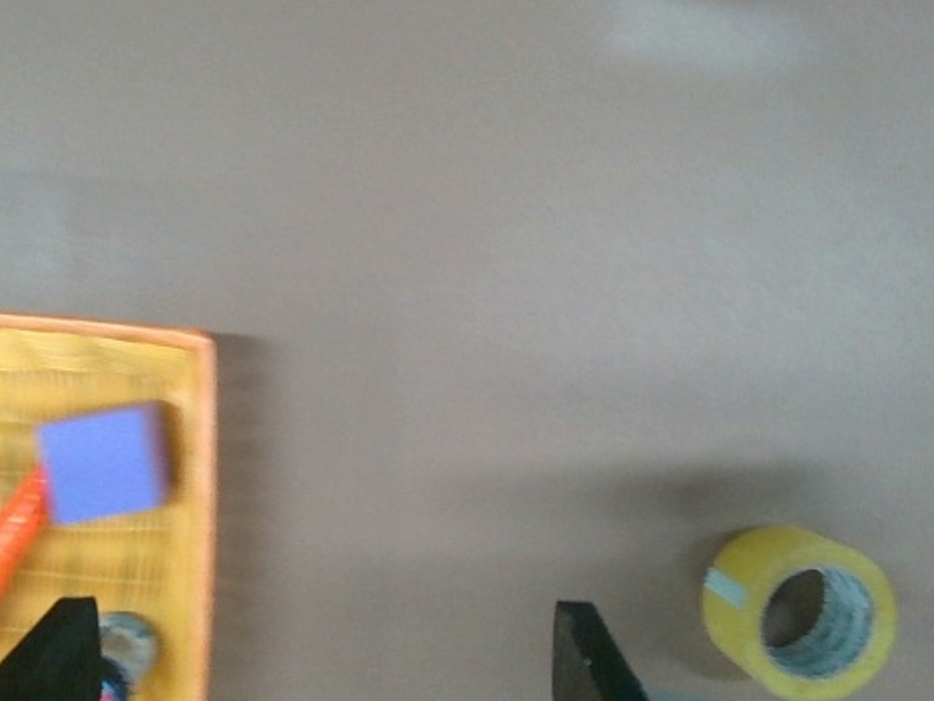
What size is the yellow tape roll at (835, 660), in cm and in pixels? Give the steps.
True size: about 10.6 cm
Edges: (766, 688), (830, 540)
Size in pixels = sqrt((830 - 766)^2 + (688 - 540)^2) = 161 px
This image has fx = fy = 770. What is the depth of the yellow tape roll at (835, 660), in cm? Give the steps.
Distance from the camera = focal length * true size / size in pixels = 770 * 10.6 / 161 = 50.7 cm
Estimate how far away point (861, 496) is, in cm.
55.6
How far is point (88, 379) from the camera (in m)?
0.513
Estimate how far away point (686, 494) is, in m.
0.547
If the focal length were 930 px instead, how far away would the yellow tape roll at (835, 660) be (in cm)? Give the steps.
Distance from the camera = focal length * true size / size in pixels = 930 * 10.6 / 161 = 61.2 cm
